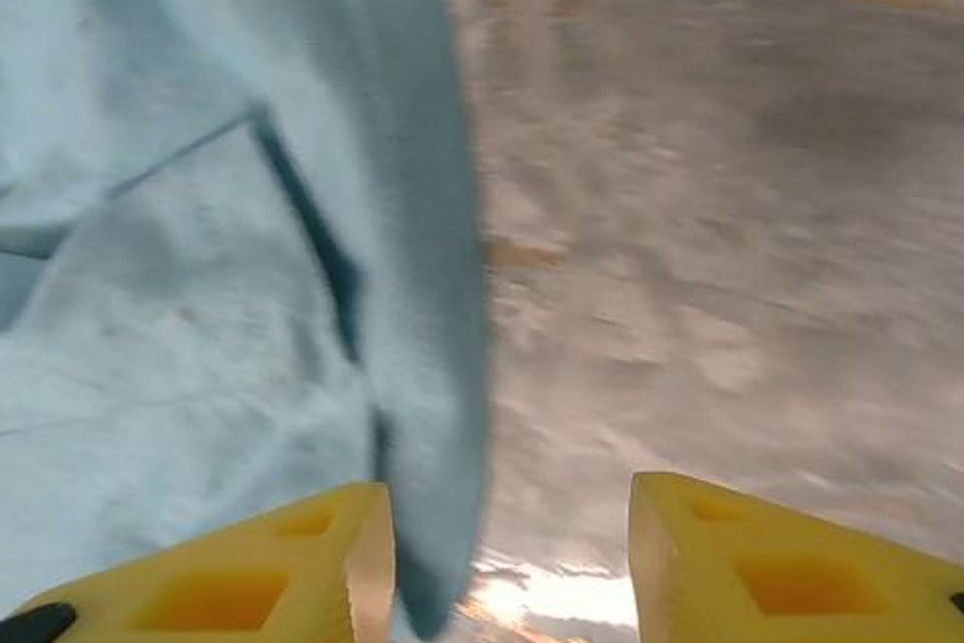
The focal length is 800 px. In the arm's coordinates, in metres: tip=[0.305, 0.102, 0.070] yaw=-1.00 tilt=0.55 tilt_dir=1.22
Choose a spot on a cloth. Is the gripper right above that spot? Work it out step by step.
Cloth: at (39, 29)
Where the gripper would land: (615, 402)
Offset right in the picture ≈ -0.110 m
Offset up in the picture ≈ 0.074 m
Picture right, in the arm's axes = (cos(yaw), sin(yaw)) = (cos(-1.00), sin(-1.00)) = (0.540, -0.841)
Picture up, in the arm's axes = (-sin(yaw), cos(yaw)) = (0.841, 0.540)
Move = offset right × picture right + offset up × picture up = -0.110 × (0.540, -0.841) + 0.074 × (0.841, 0.540) = (0.003, 0.132) m
Target = tip + move = (0.305, 0.102) + (0.003, 0.132) = (0.308, 0.234) m
Distance to move = √(0.003² + 0.132²) = 0.132 m
Lined up (within 0.02 m)? 0.132 ≥ 0.02, so no
